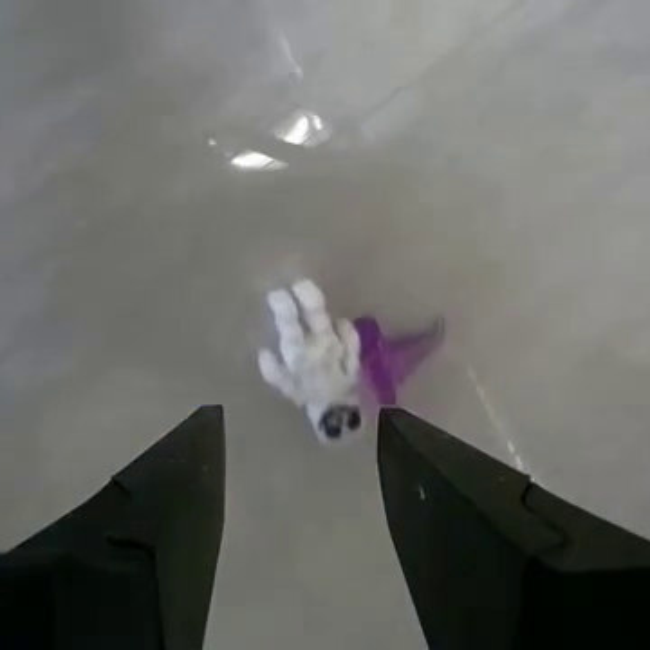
The gripper's remaining advance to be level with the white skeleton-hand trinket at (313, 362) is 1.0 cm.
Along the camera's viewing axis, the purple scrap at (392, 354) is 12.9 cm out.
The sideways correction needed to align the end effector with the purple scrap at (392, 354) is 2.1 cm to the right.
In the gripper's frame, the white skeleton-hand trinket at (313, 362) sits relative to its pointing line, up or down, at 1.0 cm up.
